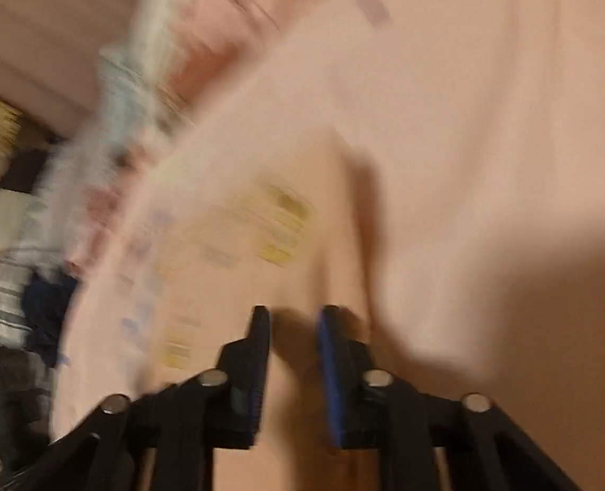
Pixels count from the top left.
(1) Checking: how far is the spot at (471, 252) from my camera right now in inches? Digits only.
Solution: 4.3
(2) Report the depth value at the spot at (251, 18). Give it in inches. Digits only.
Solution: 12.6
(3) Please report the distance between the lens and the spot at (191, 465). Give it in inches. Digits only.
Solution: 1.9
